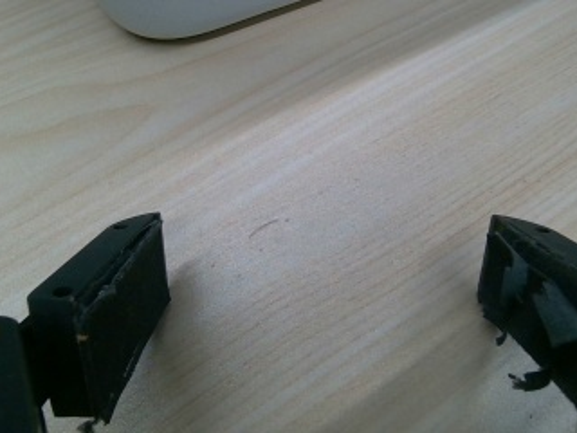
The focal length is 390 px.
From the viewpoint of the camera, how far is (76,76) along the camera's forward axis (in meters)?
0.138

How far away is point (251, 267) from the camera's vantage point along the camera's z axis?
0.341 ft

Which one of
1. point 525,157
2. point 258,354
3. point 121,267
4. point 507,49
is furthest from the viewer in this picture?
point 507,49

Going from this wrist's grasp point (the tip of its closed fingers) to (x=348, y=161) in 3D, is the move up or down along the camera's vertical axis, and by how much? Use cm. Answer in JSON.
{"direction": "up", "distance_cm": 2.3}

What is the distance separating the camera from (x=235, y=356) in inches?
3.66

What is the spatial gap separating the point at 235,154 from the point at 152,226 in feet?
0.150

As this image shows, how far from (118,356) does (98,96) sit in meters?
0.098

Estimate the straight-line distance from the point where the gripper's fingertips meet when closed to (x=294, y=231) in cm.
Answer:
0.9

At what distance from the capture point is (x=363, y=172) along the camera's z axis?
11.8cm

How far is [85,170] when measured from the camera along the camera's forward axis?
11.8 cm

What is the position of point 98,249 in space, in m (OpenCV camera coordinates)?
(-0.036, 0.006, 0.073)

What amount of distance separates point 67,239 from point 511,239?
10.9 cm

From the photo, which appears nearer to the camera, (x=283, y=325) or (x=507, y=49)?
(x=283, y=325)

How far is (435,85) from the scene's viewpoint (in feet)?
0.445

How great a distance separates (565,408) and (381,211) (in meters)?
0.062

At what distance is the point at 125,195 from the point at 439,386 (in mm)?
98

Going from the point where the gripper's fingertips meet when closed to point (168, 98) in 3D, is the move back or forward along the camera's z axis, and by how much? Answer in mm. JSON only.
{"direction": "forward", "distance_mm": 20}

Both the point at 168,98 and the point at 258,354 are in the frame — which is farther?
the point at 168,98

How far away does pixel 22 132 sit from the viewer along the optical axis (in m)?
0.125

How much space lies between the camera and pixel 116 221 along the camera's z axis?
0.359ft

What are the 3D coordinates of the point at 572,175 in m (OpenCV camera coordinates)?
(0.086, -0.012, 0.118)

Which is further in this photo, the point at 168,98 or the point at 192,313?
the point at 168,98

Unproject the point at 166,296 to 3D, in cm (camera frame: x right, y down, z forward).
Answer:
(-3.0, 2.0, 9.7)

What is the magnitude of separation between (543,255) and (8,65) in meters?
0.175

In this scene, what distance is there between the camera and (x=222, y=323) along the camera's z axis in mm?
97

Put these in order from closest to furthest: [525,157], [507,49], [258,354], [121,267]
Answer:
1. [121,267]
2. [258,354]
3. [525,157]
4. [507,49]

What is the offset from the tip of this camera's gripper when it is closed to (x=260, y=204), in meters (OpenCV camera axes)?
(-0.018, -0.010, 0.000)
